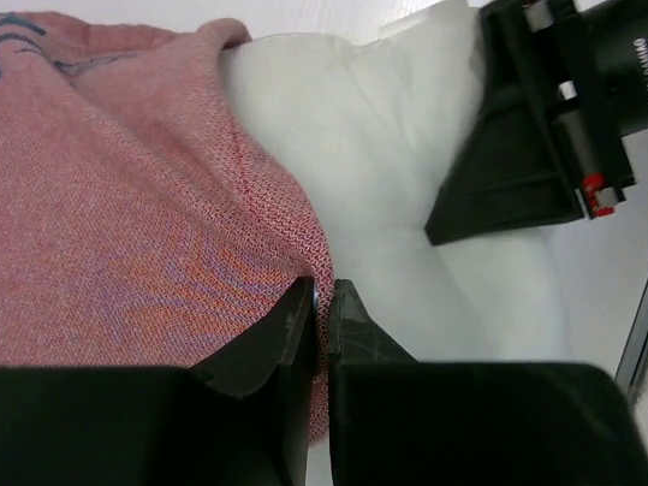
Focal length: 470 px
[request] From the camera, how far is the surface at (291, 189)?
[reply] 15.2 cm
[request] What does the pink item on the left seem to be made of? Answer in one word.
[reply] Fabric
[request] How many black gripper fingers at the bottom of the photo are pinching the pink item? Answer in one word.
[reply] Two
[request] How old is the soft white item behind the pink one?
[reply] I can't tell its age from the photo.
[request] Estimate the true distance between the surface at (290, 194) and the hem at (320, 297).
[reply] 3.6 cm
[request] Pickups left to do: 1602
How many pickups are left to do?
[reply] There are 1602 pickups left to do.
[request] distance from the pillow at (352, 135) to the red weave at (111, 218)?
[reply] 10.2 cm
[request] The hem at (320, 297) vs the red weave at (111, 218): is the first one nearer the camera? Write 1 for yes and 0 for no.
[reply] 1
